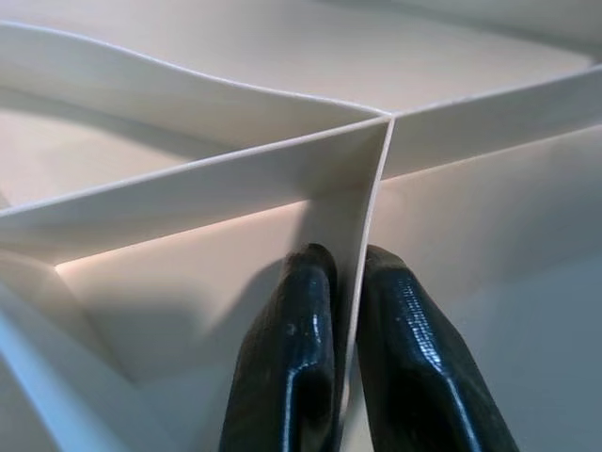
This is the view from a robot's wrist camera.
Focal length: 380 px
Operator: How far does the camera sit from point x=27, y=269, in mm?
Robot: 107 mm or so.
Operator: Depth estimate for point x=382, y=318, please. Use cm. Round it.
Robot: I'd say 7 cm.
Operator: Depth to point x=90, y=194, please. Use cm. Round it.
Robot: Approximately 9 cm.
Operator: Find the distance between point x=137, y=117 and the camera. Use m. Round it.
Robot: Approximately 0.14 m.
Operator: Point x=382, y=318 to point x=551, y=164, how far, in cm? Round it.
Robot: roughly 10 cm
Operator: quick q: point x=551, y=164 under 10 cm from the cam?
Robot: No.
